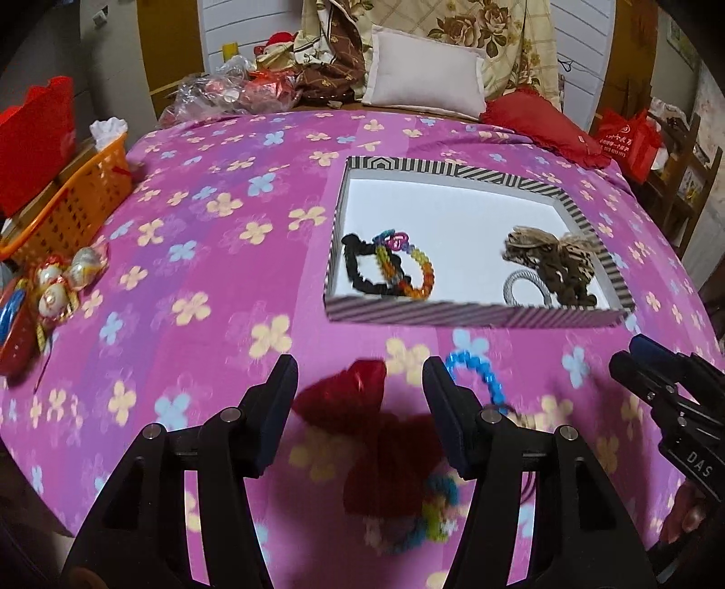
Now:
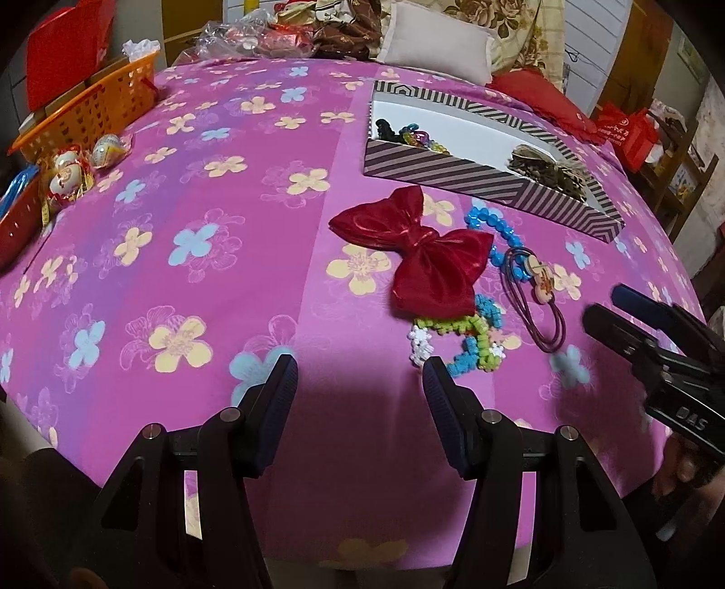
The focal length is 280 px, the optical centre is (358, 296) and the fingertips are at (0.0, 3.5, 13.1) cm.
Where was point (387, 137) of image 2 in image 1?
[355, 265]
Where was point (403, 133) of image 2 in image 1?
[376, 245]
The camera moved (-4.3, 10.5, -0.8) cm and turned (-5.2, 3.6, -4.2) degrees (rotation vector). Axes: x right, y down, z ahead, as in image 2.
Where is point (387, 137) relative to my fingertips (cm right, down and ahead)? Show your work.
Match in image 1: (355, 265)
Lens distortion: too large to triangulate
Depth ≈ 25.5 cm
Right of the camera ≈ 3.0 cm
Down from the camera ≈ -16.4 cm
From the fingertips = (right, down, depth) − fingertips = (3.0, -16.4, 25.5) − (0.0, 3.5, 13.1) = (3.0, -19.9, 12.4) cm
If I closed now, would that point be between the fingertips? no
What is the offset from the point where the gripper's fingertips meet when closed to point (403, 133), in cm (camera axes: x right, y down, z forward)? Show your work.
Match in image 1: (376, 245)
Lens distortion: too large to triangulate
Depth ≈ 25.7 cm
Right of the camera ≈ 4.8 cm
Down from the camera ≈ -17.2 cm
From the fingertips = (right, down, depth) − fingertips = (4.8, -17.2, 25.7) − (0.0, 3.5, 13.1) = (4.8, -20.7, 12.6) cm
If I closed now, would that point be between the fingertips? no
